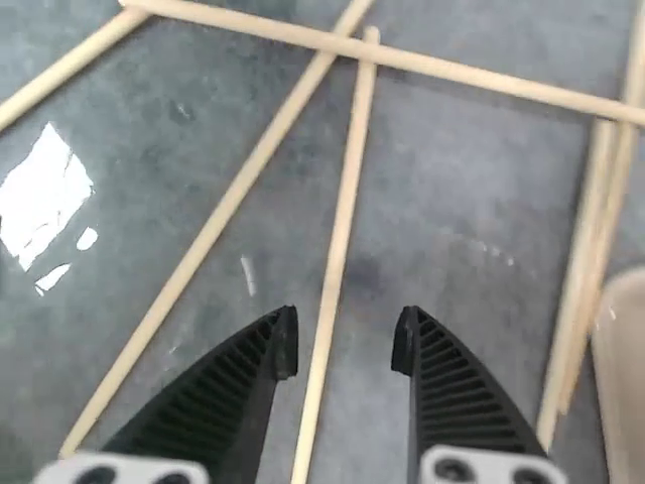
Please report how much more distance separates the camera from the spot at x=305, y=395 than from the spot at x=500, y=422. In inches, please. Round it. Don't use digits.
Three inches.
What's the distance from my viewpoint to the crossing stick at x=454, y=69? In inches, please. Round it. Don't use digits.
Six inches.
Estimate the true distance between the spot at x=305, y=395 and the spot at x=78, y=466. In inches, please. Round it. Don't use digits.
Four inches.
If I'm looking through this camera, how far away is the spot at x=624, y=222? In inches, please. Round it. Don't use digits.
Seven inches.
depth of the spot at x=561, y=453
In inches, please. Round it. Don't use digits.
Seven inches.
